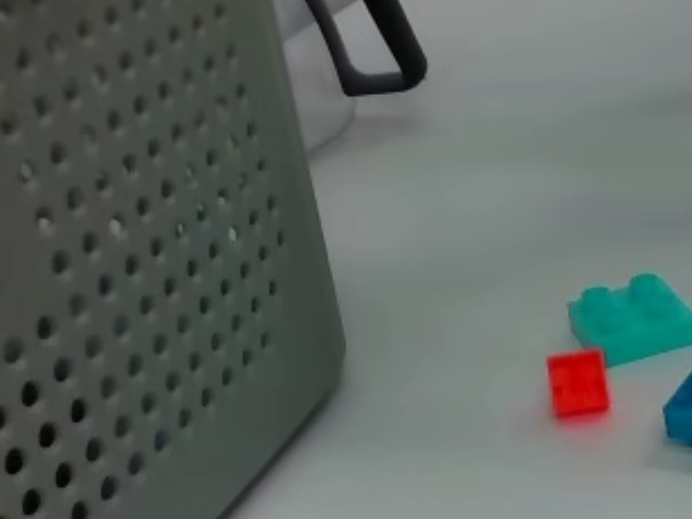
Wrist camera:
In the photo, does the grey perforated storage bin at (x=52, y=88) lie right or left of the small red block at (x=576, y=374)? left
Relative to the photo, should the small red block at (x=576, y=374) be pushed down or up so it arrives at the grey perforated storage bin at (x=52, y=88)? up
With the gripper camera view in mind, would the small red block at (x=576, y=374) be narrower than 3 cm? Yes
